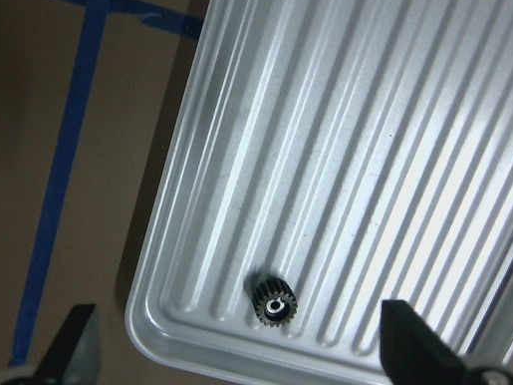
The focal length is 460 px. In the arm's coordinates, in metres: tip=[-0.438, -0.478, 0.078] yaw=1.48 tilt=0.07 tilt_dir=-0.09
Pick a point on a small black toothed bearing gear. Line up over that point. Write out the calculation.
Small black toothed bearing gear: at (274, 299)
Going straight down, the gripper lands at: (225, 229)
Gap right in the image: about 0.024 m
Gap up in the image: about -0.035 m
Image right, in the arm's axes = (cos(yaw), sin(yaw)) = (cos(1.48), sin(1.48)) = (0.091, 0.996)
Image up, in the arm's axes = (-sin(yaw), cos(yaw)) = (-0.996, 0.091)
Move = gap right * image right + gap up * image up = 0.024 * (0.091, 0.996) + (-0.035) * (-0.996, 0.091) = (0.037, 0.021) m
Goal = tip + move = (-0.438, -0.478) + (0.037, 0.021) = (-0.401, -0.457) m
Distance to move = sqrt(0.037^2 + 0.021^2) = 0.043 m
Lined up already (within 0.02 m)? 0.043 >= 0.02, so no
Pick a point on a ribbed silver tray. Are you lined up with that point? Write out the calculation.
Ribbed silver tray: at (343, 163)
Going straight down, the gripper lands at: (225, 229)
Gap right in the image: about 0.058 m
Gap up in the image: about 0.034 m
Image right, in the arm's axes = (cos(yaw), sin(yaw)) = (cos(1.48), sin(1.48)) = (0.091, 0.996)
Image up, in the arm's axes = (-sin(yaw), cos(yaw)) = (-0.996, 0.091)
Move = gap right * image right + gap up * image up = 0.058 * (0.091, 0.996) + 0.034 * (-0.996, 0.091) = (-0.029, 0.061) m
Goal = tip + move = (-0.438, -0.478) + (-0.029, 0.061) = (-0.467, -0.417) m
Distance to move = sqrt((-0.029)^2 + 0.061^2) = 0.068 m
Lined up (within 0.02 m)? 0.068 >= 0.02, so no
